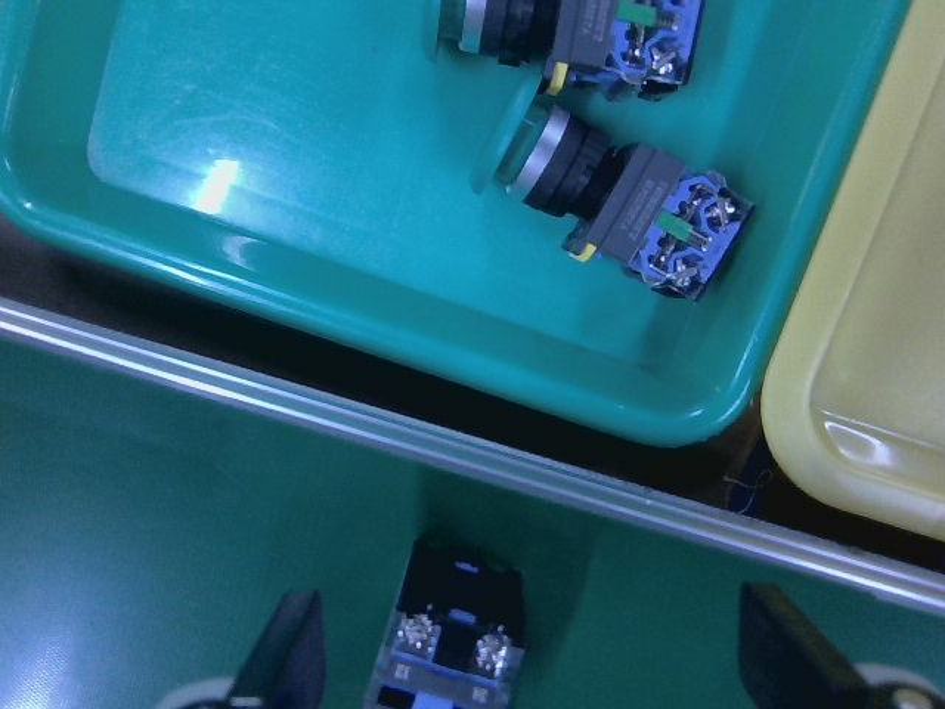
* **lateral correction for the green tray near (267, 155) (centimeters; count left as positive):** +8.0
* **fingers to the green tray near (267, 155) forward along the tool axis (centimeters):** 7.8
